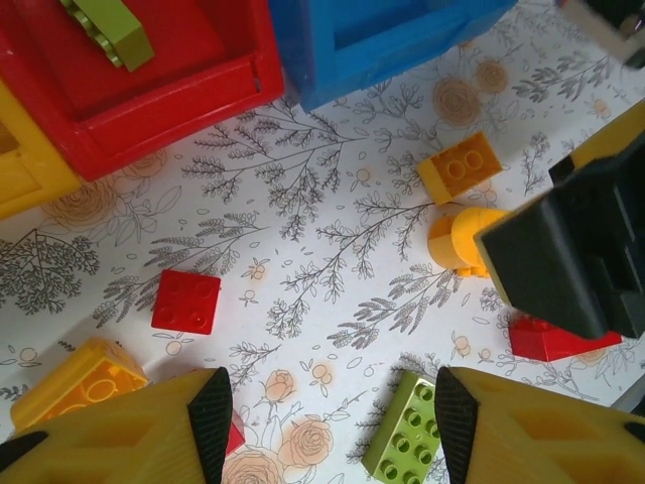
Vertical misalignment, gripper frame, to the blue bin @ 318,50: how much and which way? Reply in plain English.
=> It's 7.3 cm up.
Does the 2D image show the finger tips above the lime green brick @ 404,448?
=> Yes.
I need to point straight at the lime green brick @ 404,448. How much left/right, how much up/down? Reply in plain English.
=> Jog 4.4 cm to the right and 13.7 cm down.
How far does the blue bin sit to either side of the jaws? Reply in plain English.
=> Estimate: 0.6 cm to the left.
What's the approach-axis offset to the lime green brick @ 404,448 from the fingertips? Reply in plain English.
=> Looks like 8.4 cm.
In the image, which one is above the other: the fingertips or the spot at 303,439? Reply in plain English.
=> The fingertips appear above the spot at 303,439 in the image.
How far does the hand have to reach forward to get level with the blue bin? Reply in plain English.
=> Estimated 14.4 cm.
